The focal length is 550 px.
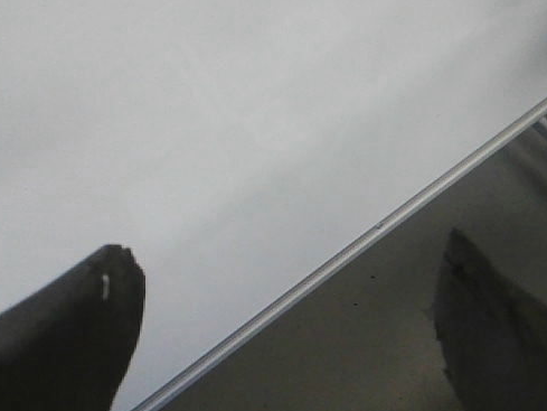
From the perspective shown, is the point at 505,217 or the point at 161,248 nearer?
the point at 161,248

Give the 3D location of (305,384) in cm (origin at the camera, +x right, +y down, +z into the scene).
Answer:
(6.3, 34.2, 108.9)

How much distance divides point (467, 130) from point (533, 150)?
0.866 meters

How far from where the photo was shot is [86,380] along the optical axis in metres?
0.096

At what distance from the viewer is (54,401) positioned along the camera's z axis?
0.288 feet

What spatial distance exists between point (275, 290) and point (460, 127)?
0.218 metres

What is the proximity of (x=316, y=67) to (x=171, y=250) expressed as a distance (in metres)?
0.164

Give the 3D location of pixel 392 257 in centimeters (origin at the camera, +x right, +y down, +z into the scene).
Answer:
(25.2, 10.9, 117.0)

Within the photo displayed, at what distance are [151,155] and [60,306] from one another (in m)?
0.268

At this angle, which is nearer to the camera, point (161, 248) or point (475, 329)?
point (475, 329)

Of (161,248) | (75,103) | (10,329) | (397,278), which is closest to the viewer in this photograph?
(10,329)

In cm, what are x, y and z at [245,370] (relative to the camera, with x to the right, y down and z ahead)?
(-5.4, 31.8, 110.3)

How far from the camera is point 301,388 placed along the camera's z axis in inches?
42.82

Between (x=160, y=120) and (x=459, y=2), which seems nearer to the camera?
(x=160, y=120)

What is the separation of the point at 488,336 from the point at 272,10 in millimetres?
290

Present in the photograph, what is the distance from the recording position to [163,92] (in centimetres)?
33.4

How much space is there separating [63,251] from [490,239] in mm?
1018

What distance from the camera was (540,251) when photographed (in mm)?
1165

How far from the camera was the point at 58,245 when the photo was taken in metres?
0.348

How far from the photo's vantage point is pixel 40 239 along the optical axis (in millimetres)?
340

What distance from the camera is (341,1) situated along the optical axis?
1.192ft

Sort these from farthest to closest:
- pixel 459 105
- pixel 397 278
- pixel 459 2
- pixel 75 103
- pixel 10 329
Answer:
pixel 397 278
pixel 459 105
pixel 459 2
pixel 75 103
pixel 10 329

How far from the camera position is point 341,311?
113.7 cm
